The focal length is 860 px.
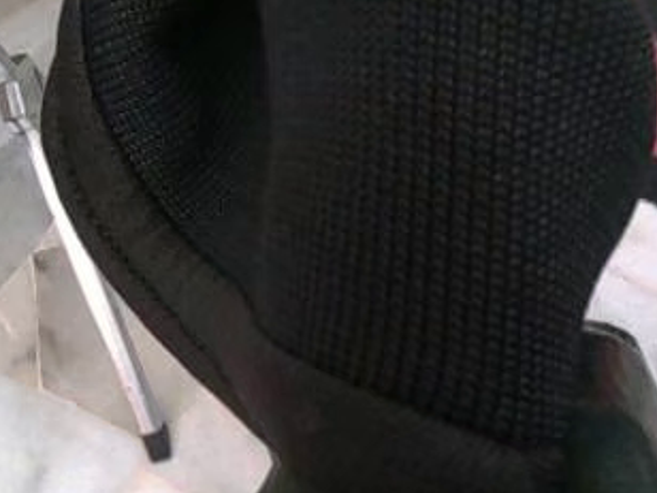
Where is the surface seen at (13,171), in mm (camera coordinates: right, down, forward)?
(-401, -92, 1132)

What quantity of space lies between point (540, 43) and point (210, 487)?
31.62 inches

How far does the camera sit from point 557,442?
0.06 meters

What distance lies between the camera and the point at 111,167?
0.09 metres

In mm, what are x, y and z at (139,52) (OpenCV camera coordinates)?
(-19, -19, 90)

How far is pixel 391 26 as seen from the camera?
60 millimetres

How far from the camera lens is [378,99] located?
6.0 centimetres

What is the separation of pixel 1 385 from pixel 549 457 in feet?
3.12

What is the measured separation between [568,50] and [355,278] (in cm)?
2.2

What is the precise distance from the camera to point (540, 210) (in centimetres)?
5.9

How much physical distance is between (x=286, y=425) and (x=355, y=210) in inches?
0.66

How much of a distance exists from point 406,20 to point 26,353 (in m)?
0.95

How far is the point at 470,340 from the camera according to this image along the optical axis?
58mm

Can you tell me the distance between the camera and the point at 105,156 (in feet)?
0.30

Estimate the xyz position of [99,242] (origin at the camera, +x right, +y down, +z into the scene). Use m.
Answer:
(-0.025, 0.000, 0.097)

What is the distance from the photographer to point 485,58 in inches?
2.33

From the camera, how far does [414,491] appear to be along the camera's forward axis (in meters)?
0.06
